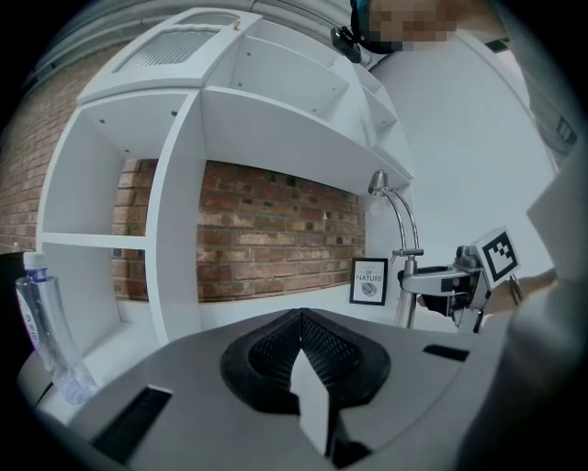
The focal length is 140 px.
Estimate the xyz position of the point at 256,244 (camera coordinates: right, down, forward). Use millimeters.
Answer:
(-133, 26, 471)

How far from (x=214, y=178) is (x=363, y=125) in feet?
1.62

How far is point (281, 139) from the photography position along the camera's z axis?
0.29 meters

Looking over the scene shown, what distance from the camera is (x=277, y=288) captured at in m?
0.50

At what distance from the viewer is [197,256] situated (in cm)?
38.3

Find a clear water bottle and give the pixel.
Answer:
(44,330)

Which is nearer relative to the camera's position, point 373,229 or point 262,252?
point 262,252

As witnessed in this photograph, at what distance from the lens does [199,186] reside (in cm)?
30.7

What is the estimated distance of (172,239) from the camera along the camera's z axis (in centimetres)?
16.6

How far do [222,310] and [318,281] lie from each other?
1.274ft

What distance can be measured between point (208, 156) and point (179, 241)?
0.28 meters

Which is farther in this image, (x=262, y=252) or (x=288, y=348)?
(x=262, y=252)

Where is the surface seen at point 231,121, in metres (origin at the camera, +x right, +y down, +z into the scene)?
(-0.132, -0.237, 0.222)

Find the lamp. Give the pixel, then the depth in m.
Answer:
(410,263), 0.186 m

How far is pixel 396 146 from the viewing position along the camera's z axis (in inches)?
18.04

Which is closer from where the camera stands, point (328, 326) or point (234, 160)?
point (328, 326)

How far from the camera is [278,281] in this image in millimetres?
502

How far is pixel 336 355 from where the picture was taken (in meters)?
0.06

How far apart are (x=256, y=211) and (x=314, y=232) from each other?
25.3cm
